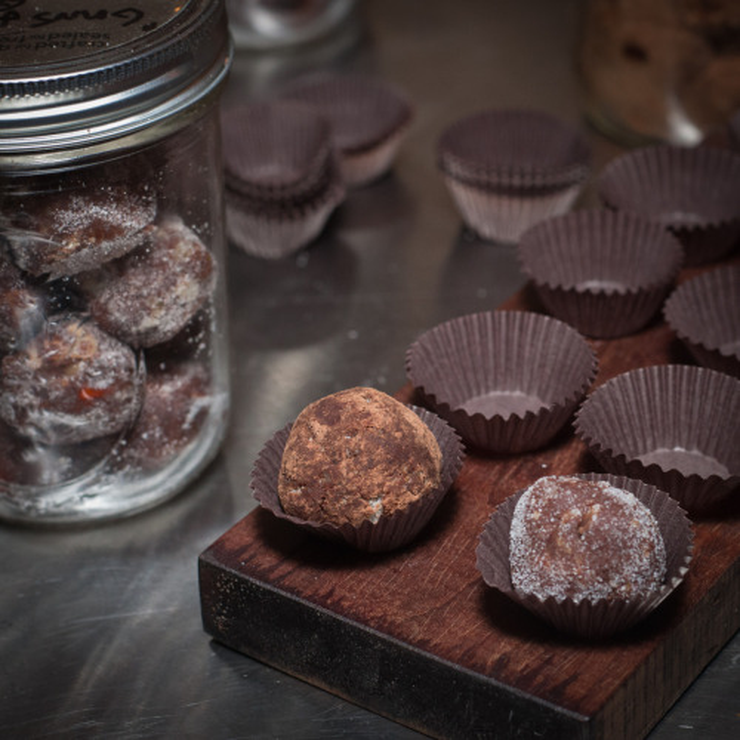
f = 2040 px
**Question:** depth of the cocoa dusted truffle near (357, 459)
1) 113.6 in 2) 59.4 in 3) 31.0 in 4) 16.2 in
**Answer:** 4

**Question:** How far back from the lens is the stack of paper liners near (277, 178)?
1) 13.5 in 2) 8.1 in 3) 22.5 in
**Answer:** 3

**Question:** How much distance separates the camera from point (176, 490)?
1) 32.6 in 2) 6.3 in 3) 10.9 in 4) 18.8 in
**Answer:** 4

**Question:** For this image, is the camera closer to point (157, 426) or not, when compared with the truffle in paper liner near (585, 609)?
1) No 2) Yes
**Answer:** 1

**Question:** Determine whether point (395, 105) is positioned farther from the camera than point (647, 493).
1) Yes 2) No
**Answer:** 1

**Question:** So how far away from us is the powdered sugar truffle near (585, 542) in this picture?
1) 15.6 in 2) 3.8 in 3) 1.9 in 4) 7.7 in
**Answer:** 1

